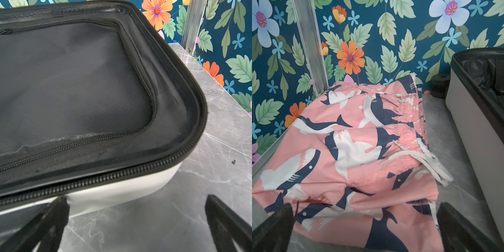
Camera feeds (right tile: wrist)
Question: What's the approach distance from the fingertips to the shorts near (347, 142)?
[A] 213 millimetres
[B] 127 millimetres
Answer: [B] 127 millimetres

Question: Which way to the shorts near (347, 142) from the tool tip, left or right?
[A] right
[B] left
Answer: [B] left

